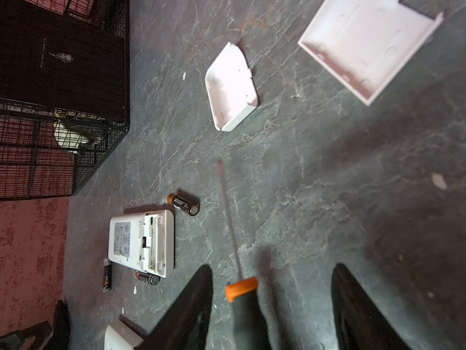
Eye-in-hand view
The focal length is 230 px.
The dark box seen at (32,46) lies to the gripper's left.
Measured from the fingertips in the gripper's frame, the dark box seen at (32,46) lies 29.8 cm left, 6.1 cm up and 26.0 cm forward.
